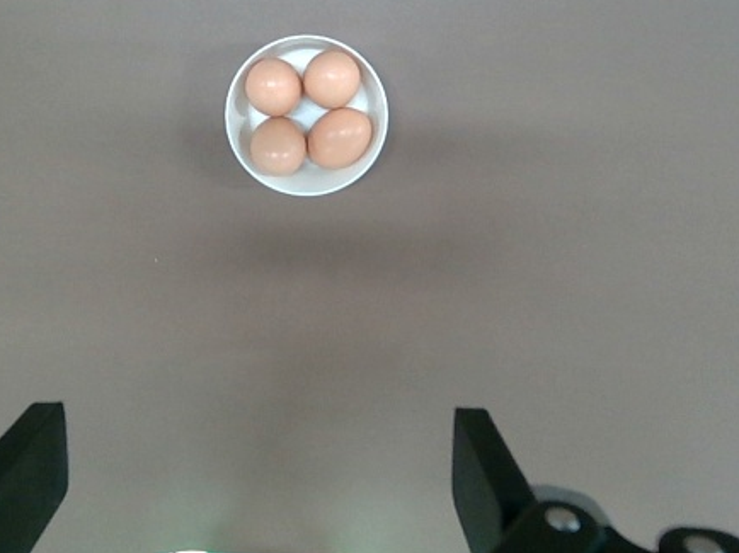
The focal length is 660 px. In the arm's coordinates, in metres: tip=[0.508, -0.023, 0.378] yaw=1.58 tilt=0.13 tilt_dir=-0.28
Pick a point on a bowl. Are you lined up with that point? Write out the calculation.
Bowl: pixel (309, 116)
Spot straight below the gripper: (306, 153)
Error right in the picture: about 0.002 m
Error up in the picture: about 0.025 m
Picture right, in the arm's axes = (cos(yaw), sin(yaw)) = (cos(1.58), sin(1.58)) = (-0.009, 1.000)
Picture up, in the arm's axes = (-sin(yaw), cos(yaw)) = (-1.000, -0.009)
Move = error right * picture right + error up * picture up = 0.002 * (-0.009, 1.000) + 0.025 * (-1.000, -0.009) = (-0.025, 0.002) m
New position = tip + move = (0.508, -0.023) + (-0.025, 0.002) = (0.483, -0.021) m
Distance to move = sqrt((-0.025)^2 + 0.002^2) = 0.025 m
Lined up (within 0.02 m)? 0.025 >= 0.02, so no
